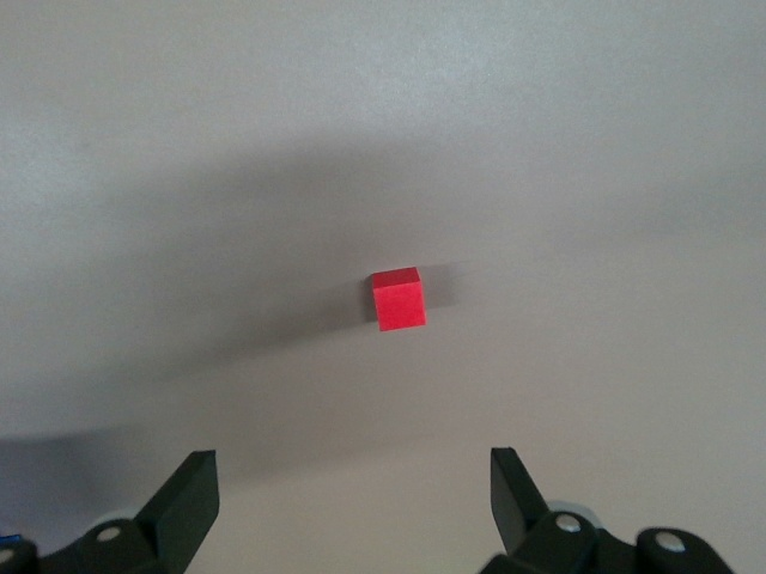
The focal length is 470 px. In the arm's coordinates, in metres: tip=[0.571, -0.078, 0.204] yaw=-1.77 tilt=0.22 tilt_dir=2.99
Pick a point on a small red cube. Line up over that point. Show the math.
Small red cube: at (397, 289)
Where the gripper would land: (365, 275)
Error right in the picture: about 0.025 m
Error up in the picture: about -0.001 m
Picture right, in the arm's axes = (cos(yaw), sin(yaw)) = (cos(-1.77), sin(-1.77)) = (-0.198, -0.980)
Picture up, in the arm's axes = (-sin(yaw), cos(yaw)) = (0.980, -0.198)
Move = error right * picture right + error up * picture up = 0.025 * (-0.198, -0.980) + (-0.001) * (0.980, -0.198) = (-0.006, -0.024) m
Target = tip + move = (0.571, -0.078) + (-0.006, -0.024) = (0.565, -0.102) m
Distance to move = sqrt((-0.006)^2 + (-0.024)^2) = 0.025 m
Already lined up (within 0.02 m)? 0.025 >= 0.02, so no
